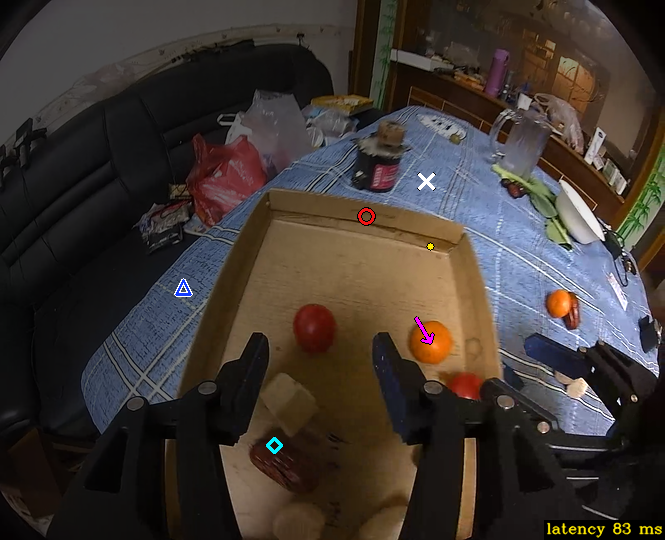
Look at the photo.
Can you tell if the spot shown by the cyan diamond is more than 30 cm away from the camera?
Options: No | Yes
No
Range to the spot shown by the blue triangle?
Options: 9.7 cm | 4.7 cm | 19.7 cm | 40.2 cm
19.7 cm
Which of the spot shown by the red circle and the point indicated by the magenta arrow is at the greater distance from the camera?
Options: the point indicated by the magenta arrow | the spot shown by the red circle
the spot shown by the red circle
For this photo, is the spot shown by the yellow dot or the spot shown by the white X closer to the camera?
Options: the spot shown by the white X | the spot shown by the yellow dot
the spot shown by the yellow dot
